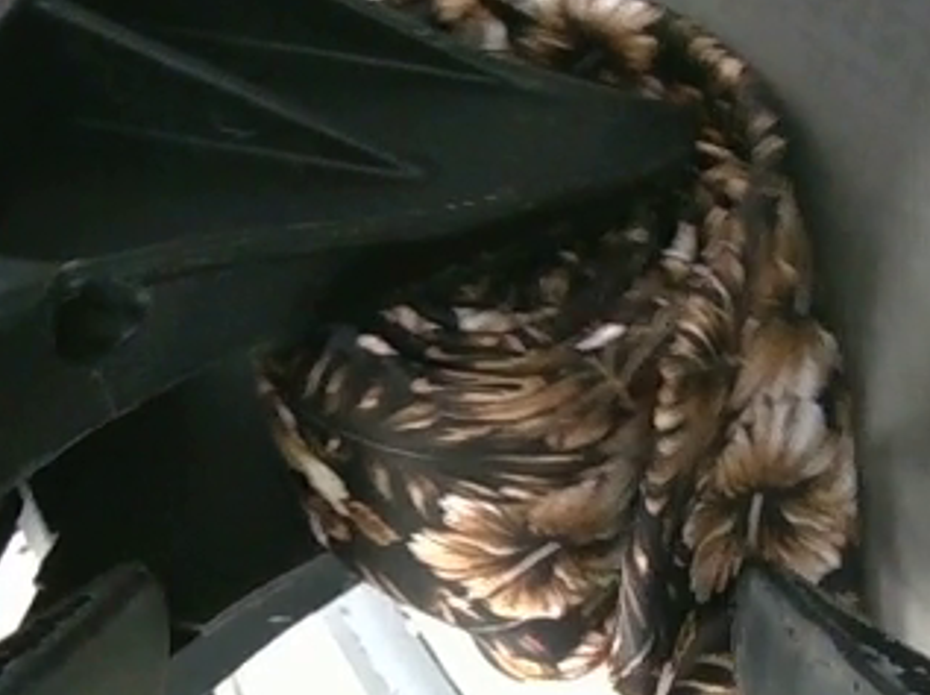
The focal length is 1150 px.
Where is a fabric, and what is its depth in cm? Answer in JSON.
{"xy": [553, 450], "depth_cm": 12.5}
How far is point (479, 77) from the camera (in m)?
0.142
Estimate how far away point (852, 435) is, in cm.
14.7
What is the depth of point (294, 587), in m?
0.161
